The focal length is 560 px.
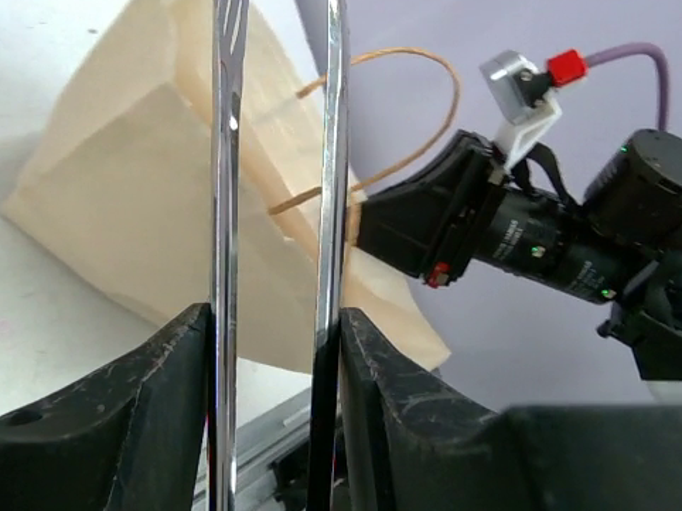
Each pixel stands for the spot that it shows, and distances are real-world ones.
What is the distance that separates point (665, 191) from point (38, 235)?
488mm

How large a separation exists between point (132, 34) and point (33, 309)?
0.296 meters

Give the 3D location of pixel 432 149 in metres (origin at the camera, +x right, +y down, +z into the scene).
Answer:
(0.140, -0.164, 0.875)

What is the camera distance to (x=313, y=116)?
1.279ft

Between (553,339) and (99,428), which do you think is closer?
(99,428)

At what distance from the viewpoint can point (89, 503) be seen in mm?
61

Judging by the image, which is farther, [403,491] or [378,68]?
[378,68]

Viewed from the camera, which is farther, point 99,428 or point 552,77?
point 552,77

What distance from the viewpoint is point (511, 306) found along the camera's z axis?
85.8 centimetres

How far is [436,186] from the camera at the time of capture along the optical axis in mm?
377

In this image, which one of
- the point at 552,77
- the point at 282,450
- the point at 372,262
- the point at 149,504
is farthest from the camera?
the point at 282,450

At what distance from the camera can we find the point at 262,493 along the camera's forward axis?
644mm

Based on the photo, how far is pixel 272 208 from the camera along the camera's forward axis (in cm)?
35.2

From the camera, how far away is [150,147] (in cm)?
33.9

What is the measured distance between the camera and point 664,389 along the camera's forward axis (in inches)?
15.65

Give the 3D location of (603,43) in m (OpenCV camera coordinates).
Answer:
(0.327, -0.266, 0.718)

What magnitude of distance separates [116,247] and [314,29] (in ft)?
2.062

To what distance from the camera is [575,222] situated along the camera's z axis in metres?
0.380

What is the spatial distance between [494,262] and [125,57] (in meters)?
0.276

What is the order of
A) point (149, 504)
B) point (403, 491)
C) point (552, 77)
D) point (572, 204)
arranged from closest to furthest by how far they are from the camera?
1. point (403, 491)
2. point (149, 504)
3. point (552, 77)
4. point (572, 204)

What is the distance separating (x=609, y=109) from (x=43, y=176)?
659 mm

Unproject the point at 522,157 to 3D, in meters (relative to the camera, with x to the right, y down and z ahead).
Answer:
(0.120, -0.065, 0.379)

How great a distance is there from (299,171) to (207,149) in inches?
3.40
